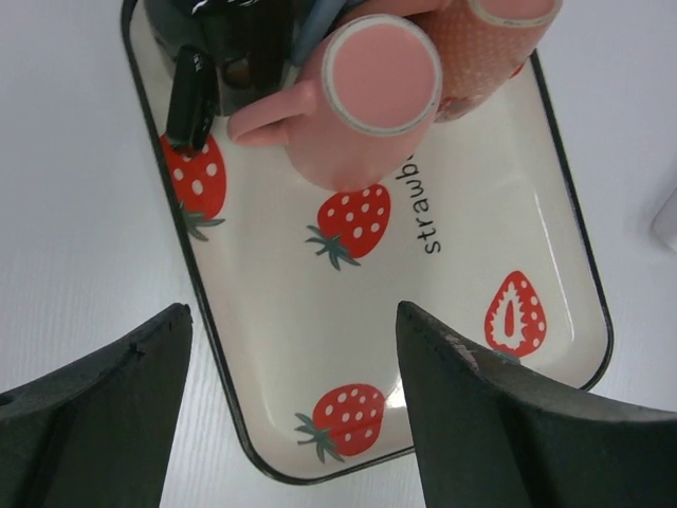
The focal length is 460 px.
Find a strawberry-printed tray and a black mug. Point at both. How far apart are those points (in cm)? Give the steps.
Strawberry-printed tray: at (457, 238), depth ≈ 31.8 cm
Black mug: at (223, 37), depth ≈ 21.5 cm
Difference across the image ≈ 17.3 cm
Depth difference = 31.8 - 21.5 = 10.3 cm
Total distance = √(difference across the image² + depth difference²) = √(17.3² + 10.3²) = 20.1 cm
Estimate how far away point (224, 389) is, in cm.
29.3
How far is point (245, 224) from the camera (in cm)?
30.7
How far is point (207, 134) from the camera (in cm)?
28.5
